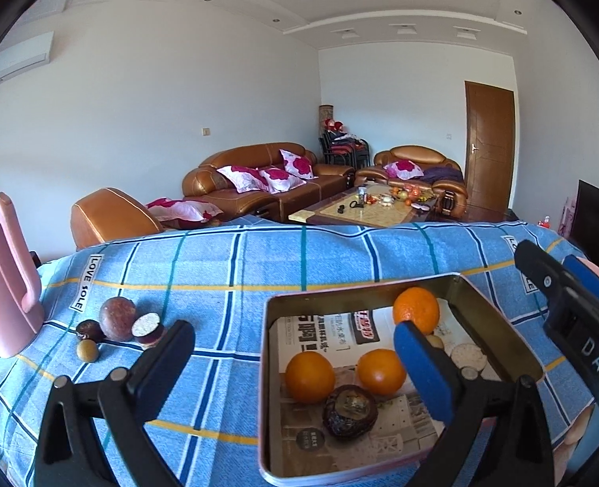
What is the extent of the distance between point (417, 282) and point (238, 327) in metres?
0.183

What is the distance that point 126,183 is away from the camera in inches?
68.89

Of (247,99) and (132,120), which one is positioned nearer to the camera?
(132,120)

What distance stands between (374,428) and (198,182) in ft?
7.828

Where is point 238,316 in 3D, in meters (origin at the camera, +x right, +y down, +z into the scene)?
(-0.063, 0.075, 0.234)

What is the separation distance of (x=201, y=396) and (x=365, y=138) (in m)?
4.370

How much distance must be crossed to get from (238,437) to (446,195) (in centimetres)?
316.3

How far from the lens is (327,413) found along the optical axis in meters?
0.127

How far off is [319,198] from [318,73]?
2.933 metres

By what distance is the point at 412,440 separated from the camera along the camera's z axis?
0.110m

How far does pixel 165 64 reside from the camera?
1.675 m

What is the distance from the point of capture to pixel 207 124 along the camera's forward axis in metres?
2.336

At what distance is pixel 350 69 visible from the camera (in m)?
3.463

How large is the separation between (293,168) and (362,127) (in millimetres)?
1894

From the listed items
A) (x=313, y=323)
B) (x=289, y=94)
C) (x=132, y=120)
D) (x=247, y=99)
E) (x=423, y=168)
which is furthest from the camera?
(x=289, y=94)

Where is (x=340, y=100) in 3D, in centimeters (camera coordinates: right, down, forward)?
(76.2, -261.1, 381.5)

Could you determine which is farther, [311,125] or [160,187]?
[311,125]

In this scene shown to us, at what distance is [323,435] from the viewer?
125mm

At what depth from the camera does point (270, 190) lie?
226.8cm

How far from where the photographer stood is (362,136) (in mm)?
3867

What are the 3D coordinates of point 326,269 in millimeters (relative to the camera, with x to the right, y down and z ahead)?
(29, 28, 258)

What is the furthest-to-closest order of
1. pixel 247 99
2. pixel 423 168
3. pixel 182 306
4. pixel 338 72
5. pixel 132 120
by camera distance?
pixel 338 72, pixel 423 168, pixel 247 99, pixel 132 120, pixel 182 306

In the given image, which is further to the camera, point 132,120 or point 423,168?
point 423,168
